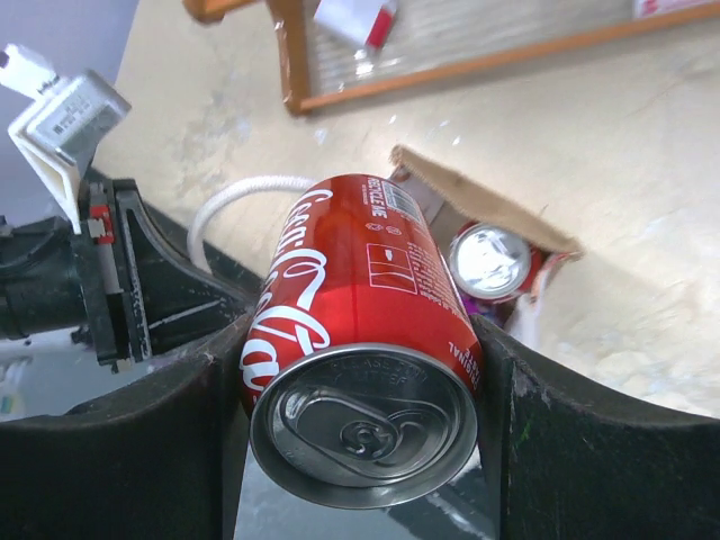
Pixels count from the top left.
If I'm looking through this camera, how far away is the red cola can near (x=361, y=362) (cm)? Round it. Format: JSON
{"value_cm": 10}

Could you tell me the width of the red cola can near (x=361, y=362) (cm)? Round it. Format: JSON
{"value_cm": 6}

